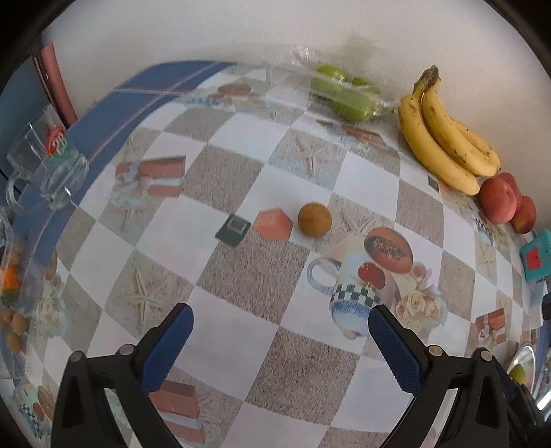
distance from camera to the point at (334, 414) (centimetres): 11
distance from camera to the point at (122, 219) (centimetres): 15
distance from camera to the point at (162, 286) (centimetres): 14
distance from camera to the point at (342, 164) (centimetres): 19
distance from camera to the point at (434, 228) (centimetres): 18
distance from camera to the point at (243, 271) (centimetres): 15
